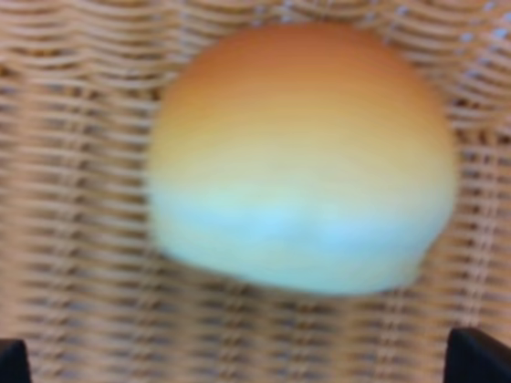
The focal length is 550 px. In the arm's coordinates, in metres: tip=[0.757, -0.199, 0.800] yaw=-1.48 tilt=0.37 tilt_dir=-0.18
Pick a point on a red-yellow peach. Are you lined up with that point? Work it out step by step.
Red-yellow peach: pixel (301, 155)
Going straight down, the gripper lands at: (212, 310)
Gap right in the picture ≈ 0.012 m
Gap up in the picture ≈ 0.045 m
Picture right, in the arm's axes = (cos(yaw), sin(yaw)) = (cos(-1.48), sin(-1.48)) = (0.091, -0.996)
Picture up, in the arm's axes = (-sin(yaw), cos(yaw)) = (0.996, 0.091)
Move = gap right × picture right + gap up × picture up = 0.012 × (0.091, -0.996) + 0.045 × (0.996, 0.091) = (0.046, -0.008) m
Goal = tip + move = (0.757, -0.199) + (0.046, -0.008) = (0.803, -0.207) m
Length of the move = √(0.046² + (-0.008)²) = 0.047 m
Lined up (within 0.02 m)? 0.047 ≥ 0.02, so no
